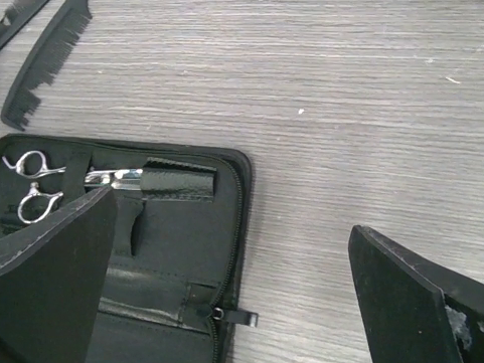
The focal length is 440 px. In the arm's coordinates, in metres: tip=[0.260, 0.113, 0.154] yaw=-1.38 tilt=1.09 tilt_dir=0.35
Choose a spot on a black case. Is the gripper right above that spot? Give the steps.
Black case: at (162, 338)
Spot straight below the gripper: (294, 249)
Offset right in the image: about -0.091 m
Offset up in the image: about -0.060 m
Image right, in the arm's axes = (cos(yaw), sin(yaw)) = (cos(-1.38), sin(-1.38)) = (0.190, -0.982)
Image up, in the arm's axes = (-sin(yaw), cos(yaw)) = (0.982, 0.190)
Move = offset right * image right + offset up * image up = -0.091 * (0.190, -0.982) + (-0.060) * (0.982, 0.190) = (-0.076, 0.078) m
Goal = tip + move = (0.260, 0.113) + (-0.076, 0.078) = (0.184, 0.191) m
Length of the move = sqrt((-0.076)^2 + 0.078^2) = 0.109 m
Lined up (within 0.02 m)? 0.109 >= 0.02, so no
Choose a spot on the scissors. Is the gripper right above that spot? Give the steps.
Scissors: at (118, 178)
Spot straight below the gripper: (294, 249)
Offset right in the image: about -0.124 m
Offset up in the image: about 0.051 m
Image right, in the arm's axes = (cos(yaw), sin(yaw)) = (cos(-1.38), sin(-1.38)) = (0.190, -0.982)
Image up, in the arm's axes = (-sin(yaw), cos(yaw)) = (0.982, 0.190)
Move = offset right * image right + offset up * image up = -0.124 * (0.190, -0.982) + 0.051 * (0.982, 0.190) = (0.027, 0.131) m
Goal = tip + move = (0.260, 0.113) + (0.027, 0.131) = (0.287, 0.244) m
Length of the move = sqrt(0.027^2 + 0.131^2) = 0.134 m
Lined up (within 0.02 m)? 0.134 >= 0.02, so no
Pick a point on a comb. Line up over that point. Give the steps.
Comb: at (67, 24)
Spot straight below the gripper: (294, 249)
Offset right in the image: about -0.183 m
Offset up in the image: about 0.186 m
Image right, in the arm's axes = (cos(yaw), sin(yaw)) = (cos(-1.38), sin(-1.38)) = (0.190, -0.982)
Image up, in the arm's axes = (-sin(yaw), cos(yaw)) = (0.982, 0.190)
Move = offset right * image right + offset up * image up = -0.183 * (0.190, -0.982) + 0.186 * (0.982, 0.190) = (0.148, 0.215) m
Goal = tip + move = (0.260, 0.113) + (0.148, 0.215) = (0.408, 0.328) m
Length of the move = sqrt(0.148^2 + 0.215^2) = 0.261 m
Lined up before the move (within 0.02 m)? 0.261 >= 0.02, so no
